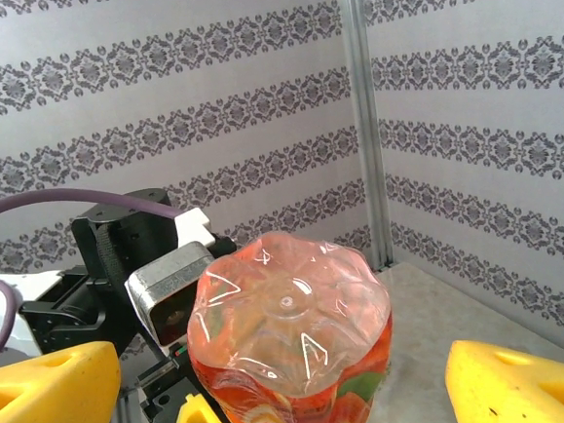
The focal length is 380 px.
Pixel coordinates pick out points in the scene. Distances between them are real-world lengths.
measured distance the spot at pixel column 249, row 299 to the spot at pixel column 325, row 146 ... 80.4 cm
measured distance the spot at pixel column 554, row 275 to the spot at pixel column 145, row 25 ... 82.1 cm
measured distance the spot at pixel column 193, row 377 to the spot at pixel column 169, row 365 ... 1.6 cm
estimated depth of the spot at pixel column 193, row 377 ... 21.1 cm
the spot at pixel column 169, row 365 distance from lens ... 21.6 cm
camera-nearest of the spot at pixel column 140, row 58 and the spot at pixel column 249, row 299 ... the spot at pixel column 249, row 299
